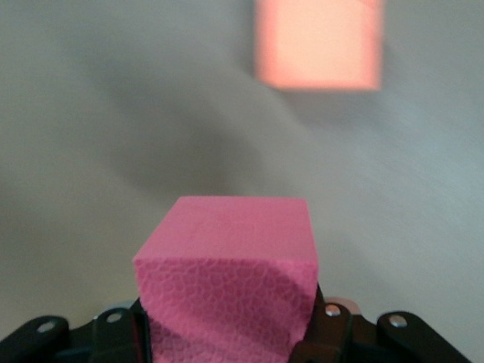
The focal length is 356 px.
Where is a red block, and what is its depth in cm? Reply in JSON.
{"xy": [227, 274], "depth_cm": 11.5}
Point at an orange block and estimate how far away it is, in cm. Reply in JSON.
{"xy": [320, 31], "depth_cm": 20.8}
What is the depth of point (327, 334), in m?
0.102
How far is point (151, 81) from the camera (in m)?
0.281
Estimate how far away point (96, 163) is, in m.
0.294
